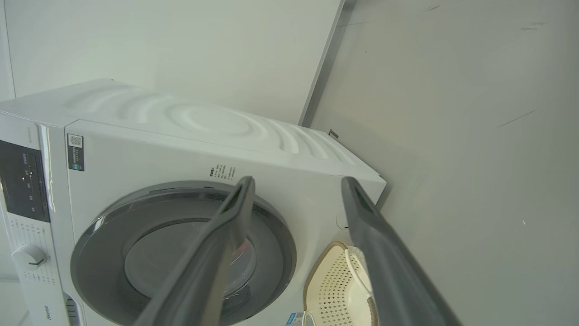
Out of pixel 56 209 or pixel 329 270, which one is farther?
pixel 329 270

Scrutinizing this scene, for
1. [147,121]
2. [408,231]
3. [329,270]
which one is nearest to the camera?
[147,121]

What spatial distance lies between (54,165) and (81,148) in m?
0.05

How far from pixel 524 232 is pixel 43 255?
817mm

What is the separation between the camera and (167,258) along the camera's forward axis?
1.707ft

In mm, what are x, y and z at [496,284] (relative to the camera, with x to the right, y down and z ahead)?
(328, 194, 335)

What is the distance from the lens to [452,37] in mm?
488

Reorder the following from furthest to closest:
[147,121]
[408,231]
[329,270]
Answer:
[329,270] > [408,231] > [147,121]

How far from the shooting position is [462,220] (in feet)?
1.32

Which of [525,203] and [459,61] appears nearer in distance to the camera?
[525,203]

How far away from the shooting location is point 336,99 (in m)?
0.92

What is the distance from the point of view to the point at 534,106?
0.33 m

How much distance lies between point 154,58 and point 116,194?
0.61 metres

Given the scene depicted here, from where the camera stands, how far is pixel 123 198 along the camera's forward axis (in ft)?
1.27

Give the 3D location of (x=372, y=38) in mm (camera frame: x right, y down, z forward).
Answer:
(288, -424, 766)

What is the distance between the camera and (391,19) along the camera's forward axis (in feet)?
2.25

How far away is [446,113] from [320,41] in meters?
0.62

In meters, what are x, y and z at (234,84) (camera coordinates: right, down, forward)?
(-0.218, -0.304, 0.891)

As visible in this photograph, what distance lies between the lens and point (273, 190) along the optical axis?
18.38 inches

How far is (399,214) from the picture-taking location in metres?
0.54

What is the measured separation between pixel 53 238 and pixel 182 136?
0.30 m

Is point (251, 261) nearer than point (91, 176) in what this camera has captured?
No

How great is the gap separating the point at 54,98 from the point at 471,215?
801 mm
